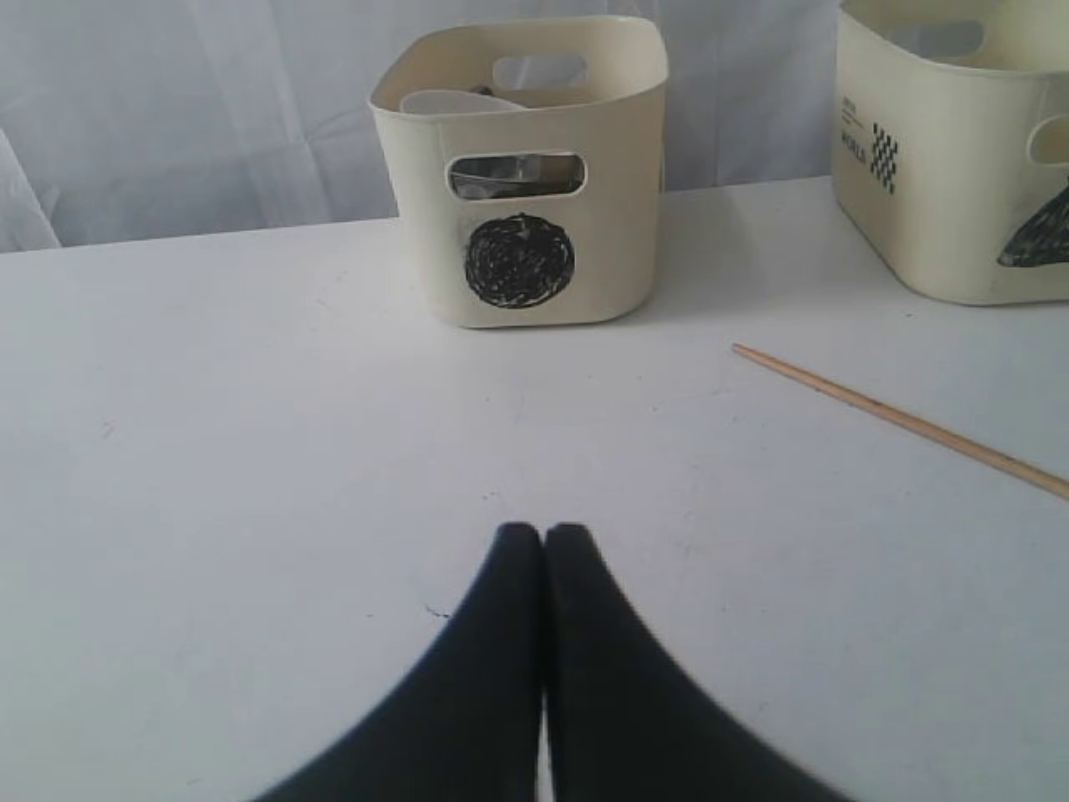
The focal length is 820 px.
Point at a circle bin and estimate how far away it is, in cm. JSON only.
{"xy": [558, 249], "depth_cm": 48.7}
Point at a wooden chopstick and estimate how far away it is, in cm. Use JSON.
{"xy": [986, 455], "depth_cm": 38.5}
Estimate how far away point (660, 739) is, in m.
0.07
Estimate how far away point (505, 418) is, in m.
0.45
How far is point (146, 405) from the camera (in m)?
0.49
